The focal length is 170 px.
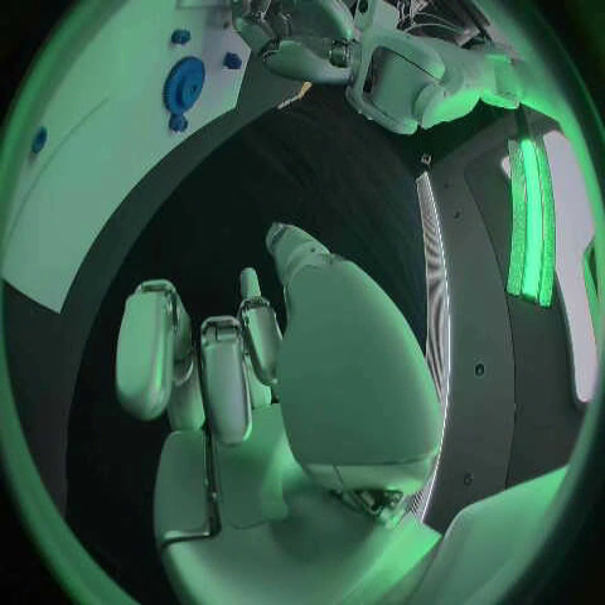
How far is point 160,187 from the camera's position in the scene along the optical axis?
204mm

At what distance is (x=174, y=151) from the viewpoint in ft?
0.606

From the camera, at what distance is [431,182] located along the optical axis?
5.348ft

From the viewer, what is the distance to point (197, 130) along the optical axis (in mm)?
201

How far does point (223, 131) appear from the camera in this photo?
0.281 m

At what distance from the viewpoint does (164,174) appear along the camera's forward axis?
195 mm
